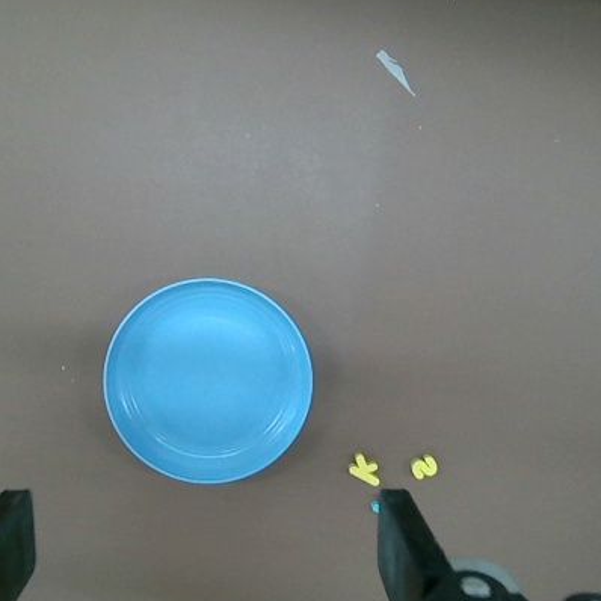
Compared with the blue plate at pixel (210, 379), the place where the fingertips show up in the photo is lower.
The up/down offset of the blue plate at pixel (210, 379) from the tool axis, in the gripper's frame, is 7 centimetres down.
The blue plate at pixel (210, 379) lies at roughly 57 centimetres from the camera.
